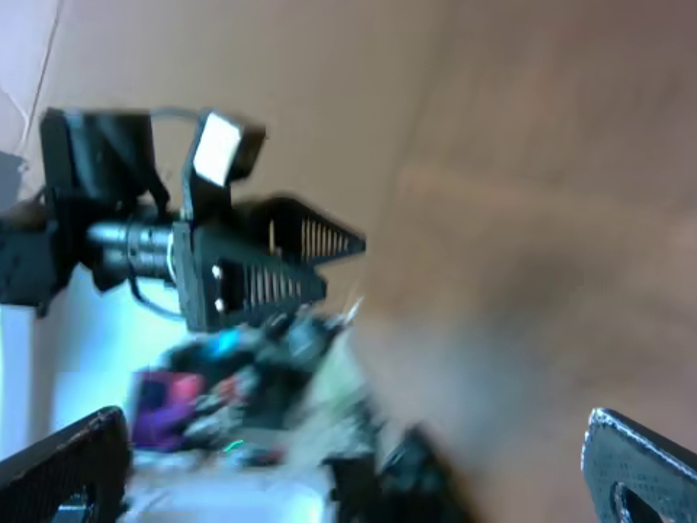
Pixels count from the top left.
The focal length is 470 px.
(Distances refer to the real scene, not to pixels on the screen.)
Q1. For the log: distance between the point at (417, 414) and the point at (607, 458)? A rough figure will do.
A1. 61 centimeters

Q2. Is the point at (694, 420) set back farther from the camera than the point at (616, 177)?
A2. No

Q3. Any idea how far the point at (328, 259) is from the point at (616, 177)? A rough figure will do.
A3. 29 centimeters

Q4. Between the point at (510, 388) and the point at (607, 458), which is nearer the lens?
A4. The point at (607, 458)

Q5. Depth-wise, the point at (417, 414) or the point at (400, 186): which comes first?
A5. The point at (417, 414)

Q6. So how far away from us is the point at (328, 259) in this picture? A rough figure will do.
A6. 38 centimeters

